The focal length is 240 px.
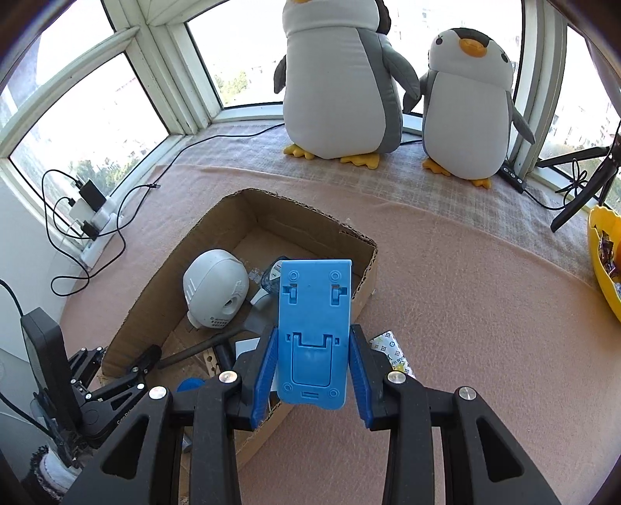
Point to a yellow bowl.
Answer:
(605,253)

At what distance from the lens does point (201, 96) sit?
16.82 inches

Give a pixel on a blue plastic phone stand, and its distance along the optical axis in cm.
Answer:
(313,330), 10.9 cm

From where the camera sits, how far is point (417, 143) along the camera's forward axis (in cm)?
32.1

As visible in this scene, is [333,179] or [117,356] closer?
[117,356]

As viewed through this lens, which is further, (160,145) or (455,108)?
(160,145)

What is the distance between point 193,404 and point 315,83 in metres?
0.328

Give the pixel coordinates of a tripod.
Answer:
(592, 186)

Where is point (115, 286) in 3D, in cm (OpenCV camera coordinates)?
(-32.0, 2.7, 29.5)

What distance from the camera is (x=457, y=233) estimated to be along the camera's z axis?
23.0 cm

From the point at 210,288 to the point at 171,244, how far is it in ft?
0.582

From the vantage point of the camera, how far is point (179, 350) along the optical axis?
0.218m

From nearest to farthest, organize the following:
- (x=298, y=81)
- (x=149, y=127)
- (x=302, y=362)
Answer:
(x=302, y=362)
(x=298, y=81)
(x=149, y=127)

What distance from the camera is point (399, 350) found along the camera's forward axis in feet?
0.589

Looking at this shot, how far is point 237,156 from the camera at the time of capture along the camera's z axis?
0.385 m

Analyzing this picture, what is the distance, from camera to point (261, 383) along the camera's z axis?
0.252ft

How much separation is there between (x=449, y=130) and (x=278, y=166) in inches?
9.85

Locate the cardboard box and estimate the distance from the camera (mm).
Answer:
[303, 219], 214 mm

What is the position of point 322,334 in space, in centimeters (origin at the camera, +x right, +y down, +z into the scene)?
(0.5, 3.0, 10.8)

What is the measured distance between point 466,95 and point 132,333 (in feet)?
1.457

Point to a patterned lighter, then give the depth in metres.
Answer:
[392, 349], 0.180 metres

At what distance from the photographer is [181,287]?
228 millimetres
